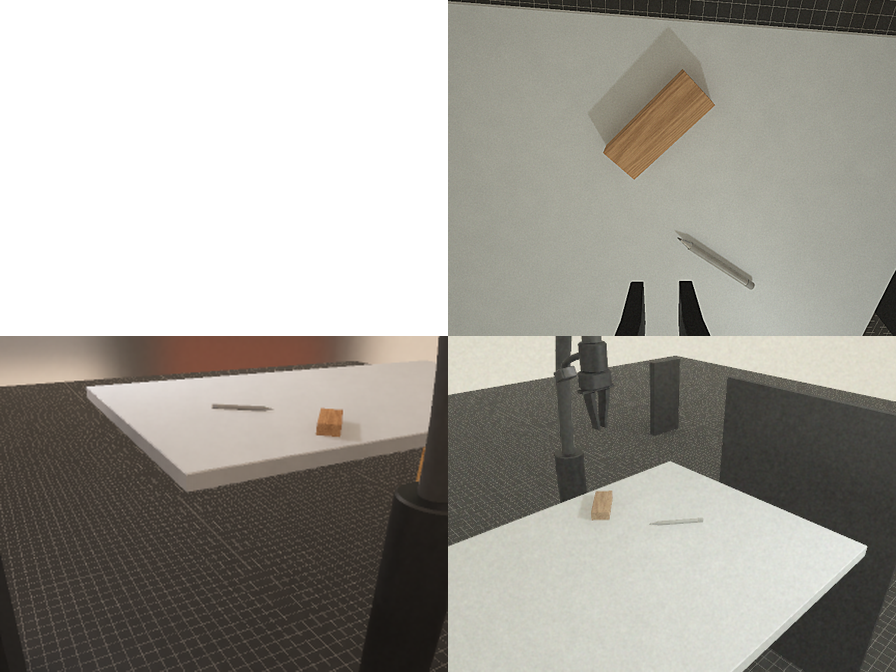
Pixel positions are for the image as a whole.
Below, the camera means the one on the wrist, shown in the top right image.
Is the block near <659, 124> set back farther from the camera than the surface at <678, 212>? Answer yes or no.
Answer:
No.
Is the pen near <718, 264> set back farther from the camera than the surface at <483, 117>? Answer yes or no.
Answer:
Yes.
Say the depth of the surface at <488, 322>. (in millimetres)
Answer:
416 millimetres.
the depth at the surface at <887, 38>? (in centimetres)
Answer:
28.7 centimetres.
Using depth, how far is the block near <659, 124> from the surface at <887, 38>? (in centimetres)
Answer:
22.5 centimetres.
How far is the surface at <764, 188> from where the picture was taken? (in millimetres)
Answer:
348 millimetres.
